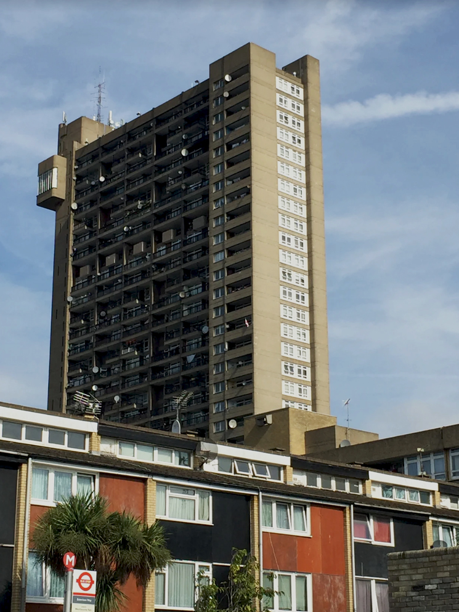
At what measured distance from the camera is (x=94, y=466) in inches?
1528

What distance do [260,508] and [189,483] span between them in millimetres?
3675

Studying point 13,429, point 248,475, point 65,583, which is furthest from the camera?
point 248,475

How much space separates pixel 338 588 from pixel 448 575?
1484cm

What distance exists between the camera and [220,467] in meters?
44.8

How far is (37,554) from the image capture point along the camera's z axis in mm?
33809

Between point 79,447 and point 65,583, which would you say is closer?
point 65,583

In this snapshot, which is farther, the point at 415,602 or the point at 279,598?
the point at 279,598

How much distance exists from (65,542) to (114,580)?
236 cm

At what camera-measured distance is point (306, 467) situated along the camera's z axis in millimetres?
48088

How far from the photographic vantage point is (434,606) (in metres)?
31.9

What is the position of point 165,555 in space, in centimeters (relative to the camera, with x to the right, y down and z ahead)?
(-211, 821, 3453)

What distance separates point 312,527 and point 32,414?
13.7 metres

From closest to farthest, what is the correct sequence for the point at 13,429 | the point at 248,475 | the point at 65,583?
the point at 65,583 → the point at 13,429 → the point at 248,475

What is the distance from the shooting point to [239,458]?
1800 inches

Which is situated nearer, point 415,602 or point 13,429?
point 415,602

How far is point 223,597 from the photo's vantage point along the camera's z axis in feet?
134

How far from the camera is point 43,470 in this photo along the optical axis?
3765cm

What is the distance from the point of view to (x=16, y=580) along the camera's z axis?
35.3 m

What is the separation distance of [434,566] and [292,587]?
42.6 feet

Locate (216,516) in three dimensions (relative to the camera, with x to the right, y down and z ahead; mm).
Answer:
(-522, 8521, 42307)

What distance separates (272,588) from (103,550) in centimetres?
1212

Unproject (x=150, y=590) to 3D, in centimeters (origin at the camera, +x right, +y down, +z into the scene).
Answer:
(-295, 1057, 3887)
